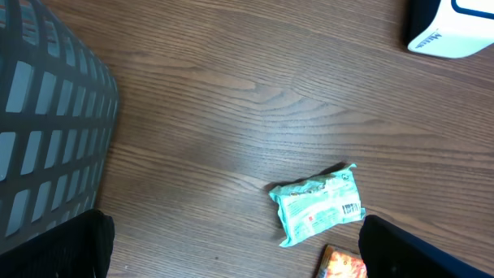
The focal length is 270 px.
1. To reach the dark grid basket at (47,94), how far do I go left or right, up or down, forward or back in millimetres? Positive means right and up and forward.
-112, +23, +80
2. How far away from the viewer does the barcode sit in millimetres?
343
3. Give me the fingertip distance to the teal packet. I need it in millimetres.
267
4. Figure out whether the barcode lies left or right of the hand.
right
